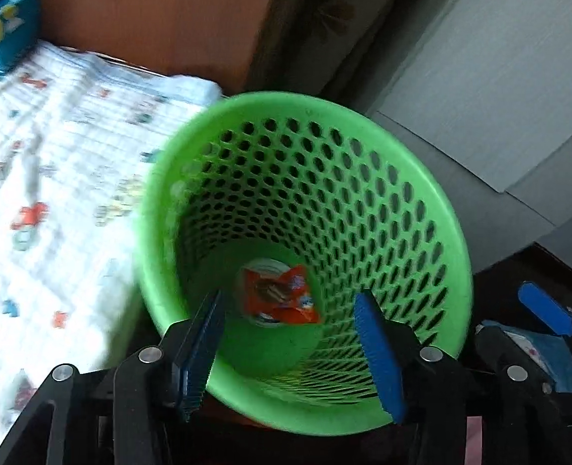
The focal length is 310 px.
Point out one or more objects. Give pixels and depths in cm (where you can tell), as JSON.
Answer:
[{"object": "white patterned sheet", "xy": [11, 177]}, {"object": "orange snack wrapper", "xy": [281, 293], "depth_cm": 39.5}, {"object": "green mesh wastebasket", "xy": [433, 198]}]

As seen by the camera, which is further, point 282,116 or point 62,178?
point 282,116

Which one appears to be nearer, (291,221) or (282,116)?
(282,116)

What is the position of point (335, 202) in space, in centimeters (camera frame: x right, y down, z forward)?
(5.8, -3.5, 36.0)

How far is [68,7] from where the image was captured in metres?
0.215

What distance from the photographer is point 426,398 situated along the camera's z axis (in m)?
0.064

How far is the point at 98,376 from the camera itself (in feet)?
0.230

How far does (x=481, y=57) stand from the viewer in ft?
1.187

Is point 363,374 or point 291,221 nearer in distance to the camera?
point 363,374

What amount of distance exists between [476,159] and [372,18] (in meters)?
0.347

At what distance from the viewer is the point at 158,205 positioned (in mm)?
171

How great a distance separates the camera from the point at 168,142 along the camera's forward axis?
0.190 metres

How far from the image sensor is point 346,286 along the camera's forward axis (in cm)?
39.3

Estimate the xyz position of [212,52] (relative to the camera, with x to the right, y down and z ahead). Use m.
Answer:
(-0.072, -0.176, 0.261)

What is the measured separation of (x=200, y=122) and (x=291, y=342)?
11.61 inches

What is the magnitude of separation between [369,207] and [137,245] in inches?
9.89

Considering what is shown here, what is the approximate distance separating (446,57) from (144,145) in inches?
18.00

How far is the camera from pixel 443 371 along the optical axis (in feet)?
0.233
